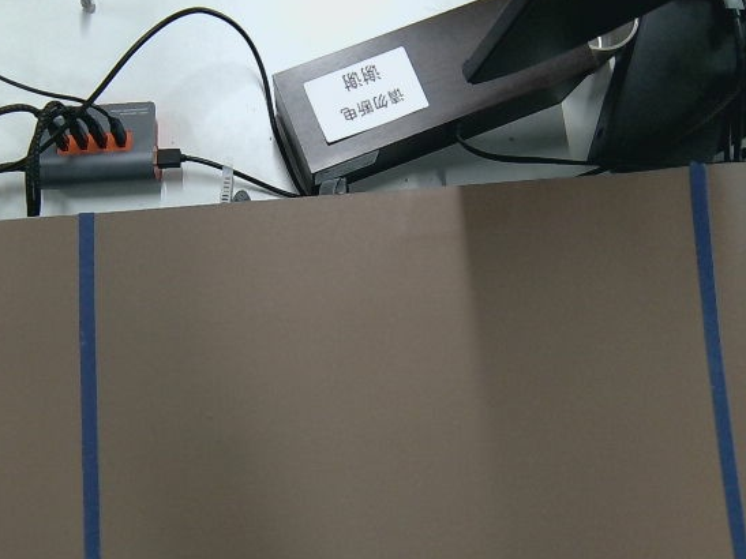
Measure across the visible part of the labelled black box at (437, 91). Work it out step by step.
Physical size ≈ 9.0 cm
Edge pixels: (413, 25), (455, 139)
Size in pixels = √((455 − 413)² + (139 − 25)²) = 121 px
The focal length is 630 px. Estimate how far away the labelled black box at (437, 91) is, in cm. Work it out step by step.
Distance = focal length × physical size / size in pixels = 630 × 9.0 / 121 = 46.9 cm
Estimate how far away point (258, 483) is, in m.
0.39
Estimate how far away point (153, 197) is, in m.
0.51
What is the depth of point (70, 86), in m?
0.53
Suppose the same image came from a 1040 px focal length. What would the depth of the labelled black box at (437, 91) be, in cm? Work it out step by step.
Distance = focal length × physical size / size in pixels = 1040 × 9.0 / 121 = 77.4 cm
